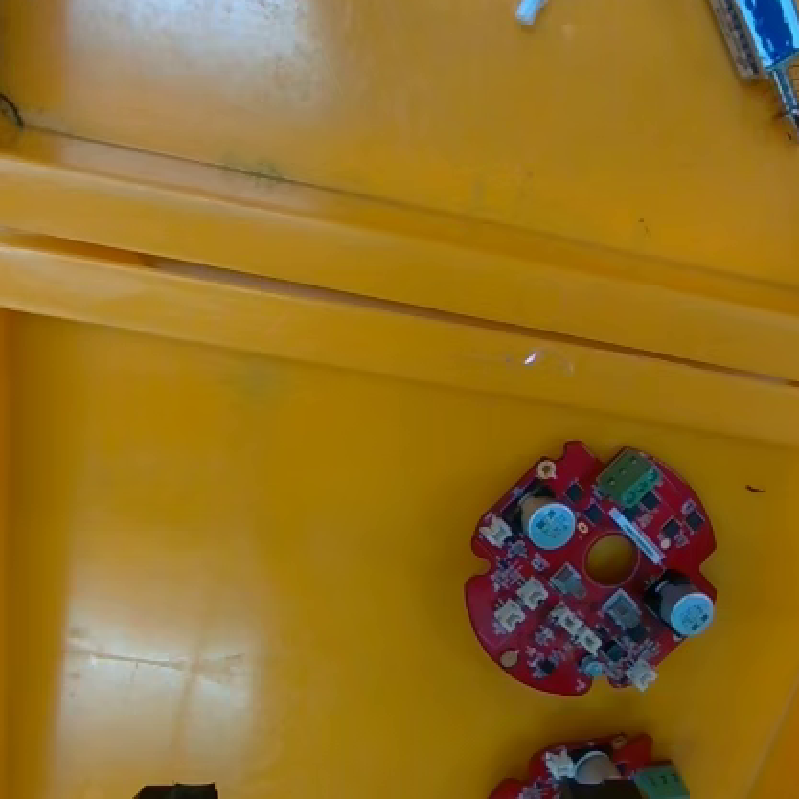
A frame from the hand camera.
### How far into the scene is the round red circuit board at x=537, y=604, counting from the camera (inches)?
Roughly 10.3 in from the viewpoint.

### the round red circuit board at x=537, y=604, width
Answer in inches.
Best guess: 3.6 in.

